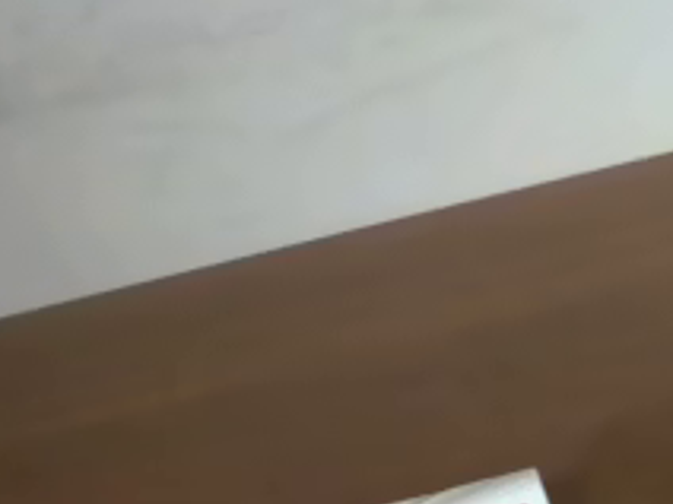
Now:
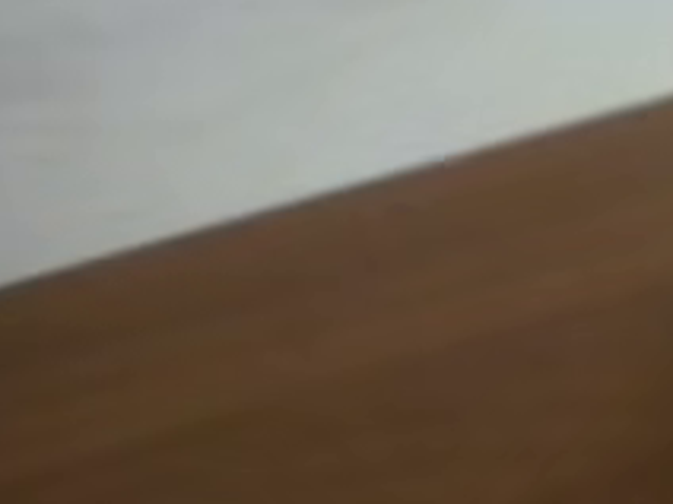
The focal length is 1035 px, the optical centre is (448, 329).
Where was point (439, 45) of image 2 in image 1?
[527, 63]
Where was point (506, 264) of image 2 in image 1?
[587, 256]
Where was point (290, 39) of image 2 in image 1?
[382, 50]
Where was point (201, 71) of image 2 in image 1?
[298, 77]
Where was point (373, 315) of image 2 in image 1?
[447, 297]
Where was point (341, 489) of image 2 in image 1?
[393, 427]
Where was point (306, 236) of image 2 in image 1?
[391, 245]
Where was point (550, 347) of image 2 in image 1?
[626, 314]
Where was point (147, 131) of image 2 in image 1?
[245, 137]
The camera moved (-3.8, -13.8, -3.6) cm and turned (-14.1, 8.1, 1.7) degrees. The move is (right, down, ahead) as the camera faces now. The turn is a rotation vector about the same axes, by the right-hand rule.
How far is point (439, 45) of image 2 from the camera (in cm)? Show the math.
In image 1: (527, 63)
Lens distortion: small
With the camera's turn undone = (527, 63) rotated by (14.1, -8.1, -1.7) degrees = (367, -234)
Parallax in y = -234 - 45 = -279 px
Pixels from centre = -234 - 329 = -563 px
Depth = (focal length · move down - pixels from centre · move ahead) / parallax = (1035 · (-13.8) - (-563) · (-3.6)) / (-279) = (-14283 - 2026.8) / (-279) = -16309.8 / (-279) = 58.5 cm
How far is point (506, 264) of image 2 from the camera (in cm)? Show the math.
In image 1: (587, 256)
Lens distortion: small
With the camera's turn undone = (587, 256) rotated by (14.1, -8.1, -1.7) degrees = (436, -11)
Parallax in y = -11 - 264 = -275 px
Pixels from centre = -11 - 329 = -340 px
Depth = (focal length · move down - pixels from centre · move ahead) / parallax = (1035 · (-13.8) - (-340) · (-3.6)) / (-275) = (-14283 - 1224) / (-275) = -15507 / (-275) = 56.4 cm
